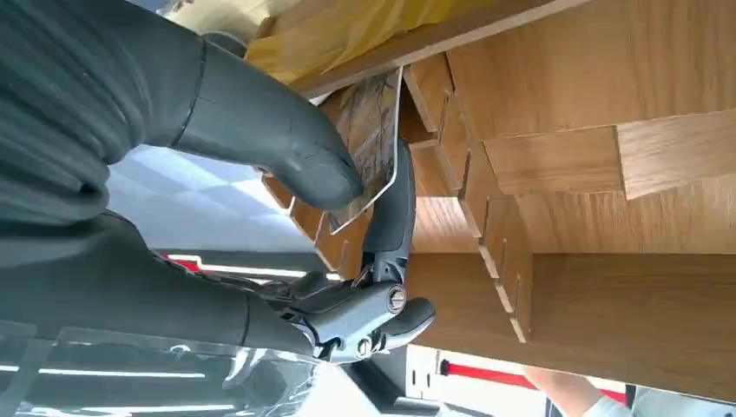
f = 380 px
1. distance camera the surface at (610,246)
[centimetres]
20.7 centimetres
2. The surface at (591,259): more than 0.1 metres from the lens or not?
yep
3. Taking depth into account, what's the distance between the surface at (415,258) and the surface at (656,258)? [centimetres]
15.1 centimetres
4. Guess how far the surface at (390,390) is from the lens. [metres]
1.193 metres
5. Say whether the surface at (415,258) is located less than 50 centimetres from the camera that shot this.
yep
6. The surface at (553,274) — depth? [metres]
0.226 metres
